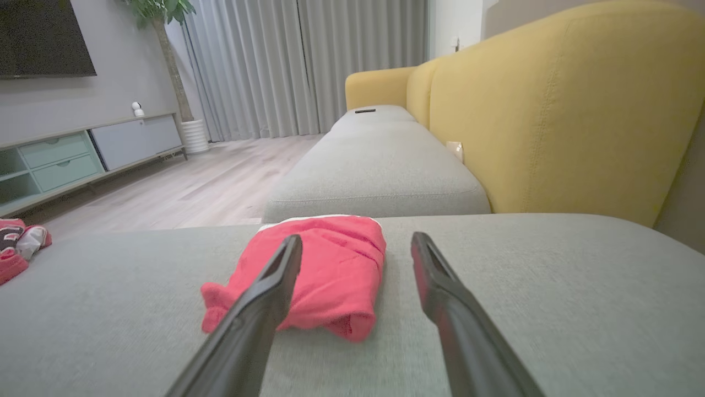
**Say which is more distant from the camera: point [273, 60] or point [461, 295]. Use a full sentence.**
Of point [273, 60] and point [461, 295], the camera is farther from point [273, 60].

**Depth of point [654, 236] minus depth of point [269, 324] in centimeters? No need to be exact. Use a full sentence.**
The distance from the camera to point [654, 236] exceeds that to point [269, 324] by 27 cm.

**depth from camera for point [232, 64]
In centimeters, please. No need to be exact. Use a full sentence.**
The range from the camera to point [232, 64] is 344 cm.

**distance from camera to point [82, 43] in centimeters? No need to be exact. Use a full sentence.**
Point [82, 43] lies at roughly 203 cm from the camera.

**Please verify whether the lens is less than 20 cm from point [591, 280]. Answer yes or no.**
no

